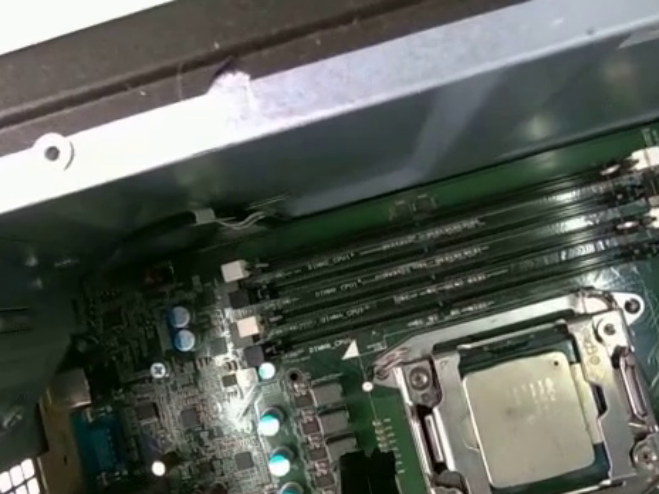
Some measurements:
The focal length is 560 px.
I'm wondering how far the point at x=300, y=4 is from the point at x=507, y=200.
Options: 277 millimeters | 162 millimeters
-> 162 millimeters
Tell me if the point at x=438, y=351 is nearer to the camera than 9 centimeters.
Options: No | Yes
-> No
